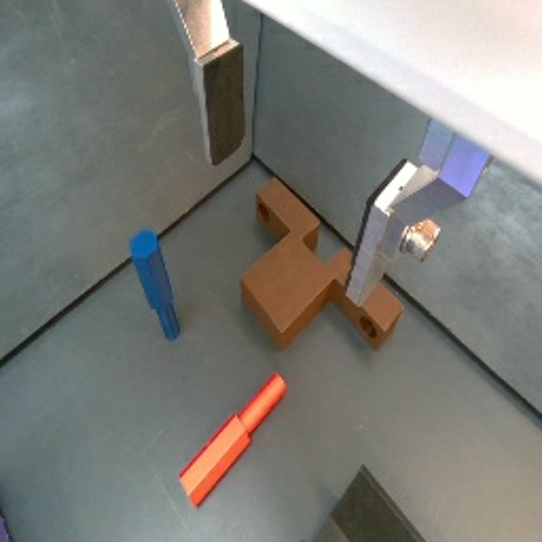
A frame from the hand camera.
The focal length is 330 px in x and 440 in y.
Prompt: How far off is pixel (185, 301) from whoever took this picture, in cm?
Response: around 34.3 cm

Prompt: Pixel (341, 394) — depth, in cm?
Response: around 29.9 cm

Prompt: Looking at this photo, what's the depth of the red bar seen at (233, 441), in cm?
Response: around 25.9 cm

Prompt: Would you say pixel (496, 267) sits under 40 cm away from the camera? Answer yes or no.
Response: yes

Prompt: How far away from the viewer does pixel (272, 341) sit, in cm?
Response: around 32.3 cm

